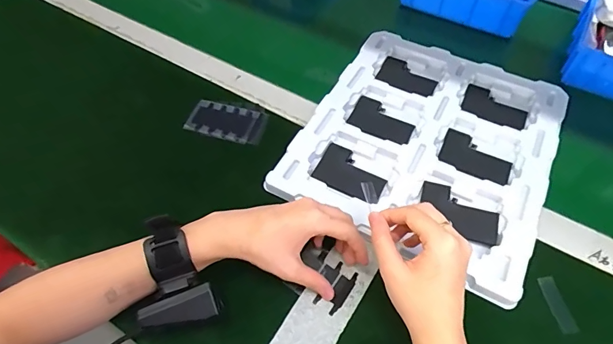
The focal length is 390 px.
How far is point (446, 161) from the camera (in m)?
0.460
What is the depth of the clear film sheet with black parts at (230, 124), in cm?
50.1
